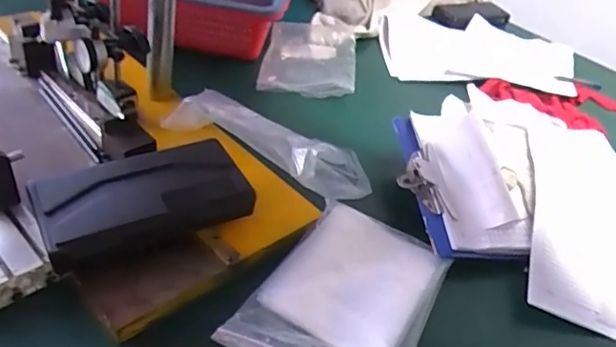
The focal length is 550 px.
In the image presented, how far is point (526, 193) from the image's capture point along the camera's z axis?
2.132ft

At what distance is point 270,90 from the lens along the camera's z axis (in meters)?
0.796

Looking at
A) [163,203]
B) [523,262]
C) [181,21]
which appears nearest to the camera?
[163,203]

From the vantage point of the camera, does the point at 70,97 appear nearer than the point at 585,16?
Yes

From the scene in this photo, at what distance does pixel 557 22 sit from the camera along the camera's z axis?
1380 millimetres

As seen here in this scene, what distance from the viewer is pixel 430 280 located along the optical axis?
0.564 m

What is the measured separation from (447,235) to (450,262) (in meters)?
0.030

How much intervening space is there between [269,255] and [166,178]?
0.422 feet

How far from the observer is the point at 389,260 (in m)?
0.576

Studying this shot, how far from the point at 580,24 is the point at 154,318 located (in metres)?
1.316

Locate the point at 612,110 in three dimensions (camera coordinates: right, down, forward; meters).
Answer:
(0.502, -0.105, 0.905)

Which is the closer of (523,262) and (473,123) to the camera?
(523,262)

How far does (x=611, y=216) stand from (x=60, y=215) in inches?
24.03

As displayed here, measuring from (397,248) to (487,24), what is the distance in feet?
1.989

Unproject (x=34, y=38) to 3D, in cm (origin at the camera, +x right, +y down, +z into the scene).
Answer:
(-32.5, -16.0, 65.3)

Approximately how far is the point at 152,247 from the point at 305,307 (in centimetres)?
15.2

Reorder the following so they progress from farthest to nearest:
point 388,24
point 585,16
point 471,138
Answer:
point 585,16
point 388,24
point 471,138

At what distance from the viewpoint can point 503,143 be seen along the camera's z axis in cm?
69.5

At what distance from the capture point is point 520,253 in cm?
59.8

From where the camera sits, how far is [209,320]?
52.8cm

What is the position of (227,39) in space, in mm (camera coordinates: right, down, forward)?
(-117, -195, 797)

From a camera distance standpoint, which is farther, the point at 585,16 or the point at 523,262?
the point at 585,16

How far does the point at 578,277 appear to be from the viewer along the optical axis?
1.930 ft
